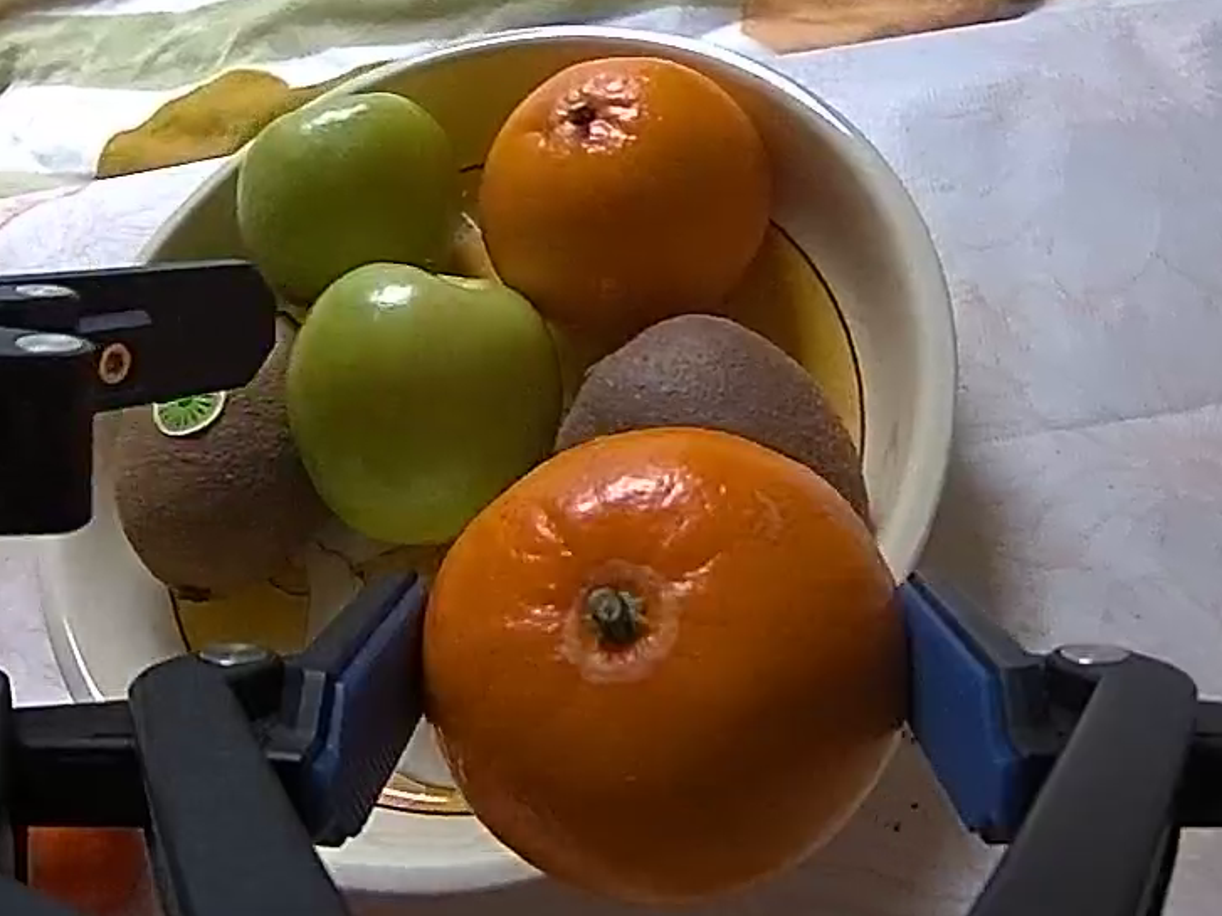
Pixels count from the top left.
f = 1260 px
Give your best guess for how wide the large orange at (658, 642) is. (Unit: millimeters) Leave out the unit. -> 48
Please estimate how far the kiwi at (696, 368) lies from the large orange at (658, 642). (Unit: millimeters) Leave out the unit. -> 109
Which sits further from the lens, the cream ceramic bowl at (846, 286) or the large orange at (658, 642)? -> cream ceramic bowl
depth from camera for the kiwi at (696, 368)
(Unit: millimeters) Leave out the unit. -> 223
